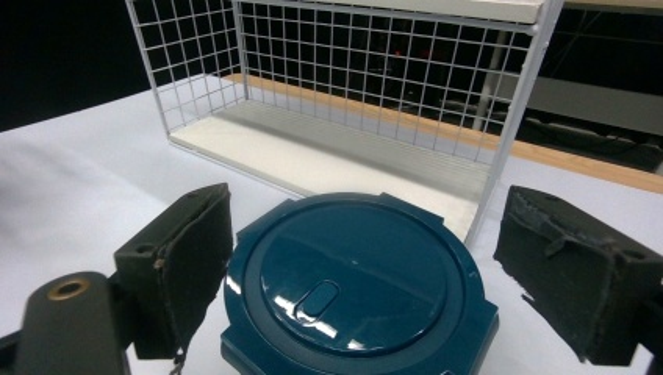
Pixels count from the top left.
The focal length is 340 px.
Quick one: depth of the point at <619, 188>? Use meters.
0.391

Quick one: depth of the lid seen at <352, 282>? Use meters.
0.189

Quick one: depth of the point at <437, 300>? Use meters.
0.179

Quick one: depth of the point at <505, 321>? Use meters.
0.246

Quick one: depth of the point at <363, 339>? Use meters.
0.161

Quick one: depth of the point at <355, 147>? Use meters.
0.431

